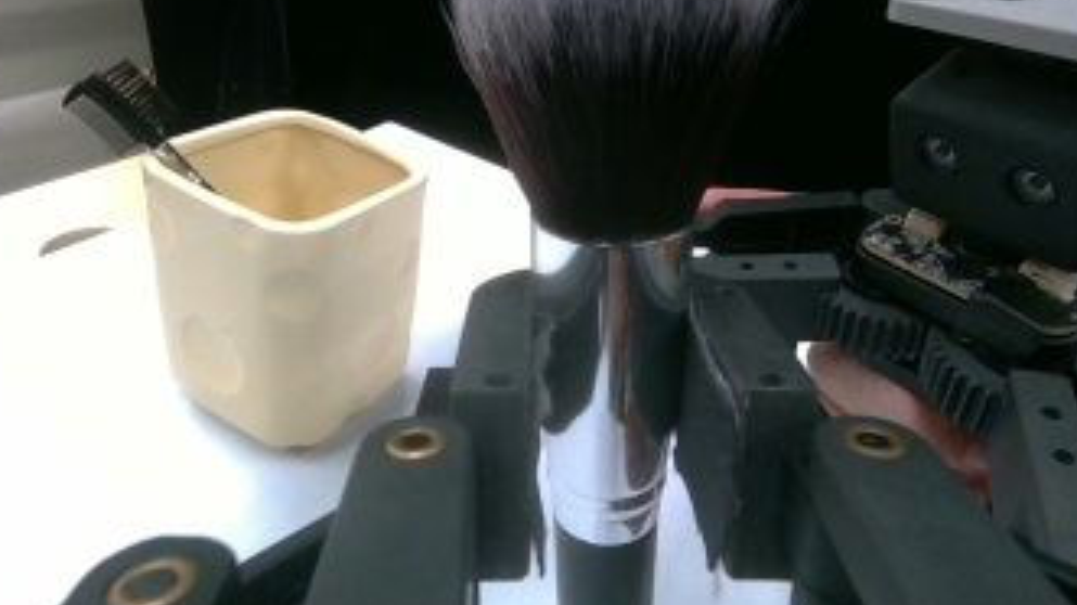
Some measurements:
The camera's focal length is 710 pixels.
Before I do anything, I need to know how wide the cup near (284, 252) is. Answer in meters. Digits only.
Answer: 0.096
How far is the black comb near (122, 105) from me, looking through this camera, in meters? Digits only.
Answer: 0.232
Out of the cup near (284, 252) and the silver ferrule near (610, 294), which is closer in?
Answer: silver ferrule
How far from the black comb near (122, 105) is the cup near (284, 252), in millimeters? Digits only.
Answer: 74
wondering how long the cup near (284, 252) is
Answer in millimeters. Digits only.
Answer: 138
